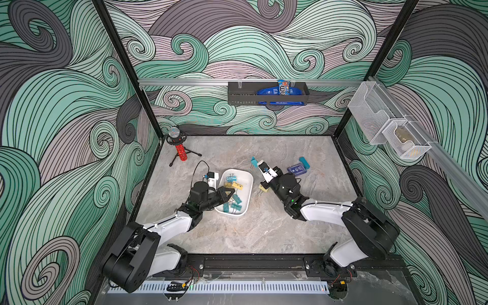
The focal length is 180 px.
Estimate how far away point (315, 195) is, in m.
0.972
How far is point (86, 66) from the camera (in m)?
0.681
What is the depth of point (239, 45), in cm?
85.6
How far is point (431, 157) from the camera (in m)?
0.622
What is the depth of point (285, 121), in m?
1.202
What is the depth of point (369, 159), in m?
0.964
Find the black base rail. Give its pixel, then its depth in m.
(191, 265), 0.743 m
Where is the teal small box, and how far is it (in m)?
(306, 165), 1.066 m
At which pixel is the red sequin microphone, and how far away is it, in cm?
(176, 137), 87.6 cm
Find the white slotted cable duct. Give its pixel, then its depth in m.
(149, 287), 0.710 m
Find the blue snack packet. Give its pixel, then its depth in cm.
(284, 85), 92.1 cm
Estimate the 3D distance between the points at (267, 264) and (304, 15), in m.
1.044
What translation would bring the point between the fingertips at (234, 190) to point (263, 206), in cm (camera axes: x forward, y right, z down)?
7.2, 14.3, 9.5
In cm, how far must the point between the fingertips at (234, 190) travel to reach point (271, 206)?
21.7
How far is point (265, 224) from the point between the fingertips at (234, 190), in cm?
21.9
